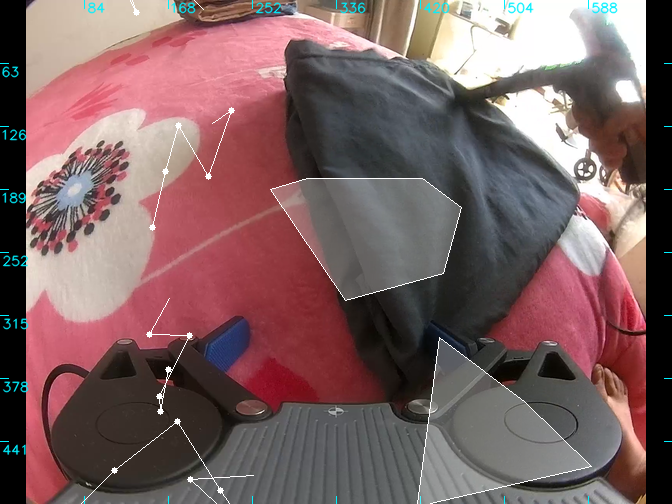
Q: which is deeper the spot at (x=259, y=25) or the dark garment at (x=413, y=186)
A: The spot at (x=259, y=25)
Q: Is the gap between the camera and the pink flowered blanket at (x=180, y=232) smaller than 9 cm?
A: No
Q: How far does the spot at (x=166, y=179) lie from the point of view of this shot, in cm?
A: 18.4 cm
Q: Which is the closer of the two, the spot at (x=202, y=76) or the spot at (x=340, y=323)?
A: The spot at (x=340, y=323)
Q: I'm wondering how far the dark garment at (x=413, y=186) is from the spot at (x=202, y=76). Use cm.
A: 28.7 cm
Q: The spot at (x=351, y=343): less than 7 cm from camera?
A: No
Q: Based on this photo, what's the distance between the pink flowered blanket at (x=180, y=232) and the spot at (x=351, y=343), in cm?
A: 12.4 cm
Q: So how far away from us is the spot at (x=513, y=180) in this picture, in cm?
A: 20.9 cm
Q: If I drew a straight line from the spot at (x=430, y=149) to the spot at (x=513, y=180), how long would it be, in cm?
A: 8.8 cm
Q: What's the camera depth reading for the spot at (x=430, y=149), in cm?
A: 18.8 cm
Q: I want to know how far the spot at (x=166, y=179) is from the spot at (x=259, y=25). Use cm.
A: 42.4 cm
